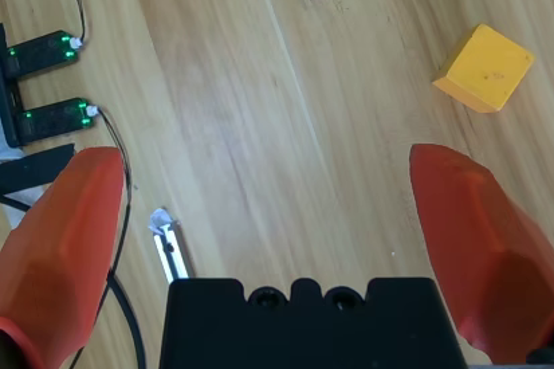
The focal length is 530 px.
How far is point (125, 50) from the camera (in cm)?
39.0
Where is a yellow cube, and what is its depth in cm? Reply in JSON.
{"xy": [486, 69], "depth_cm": 32.0}
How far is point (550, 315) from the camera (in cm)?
9.4
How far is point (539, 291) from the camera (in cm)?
9.8
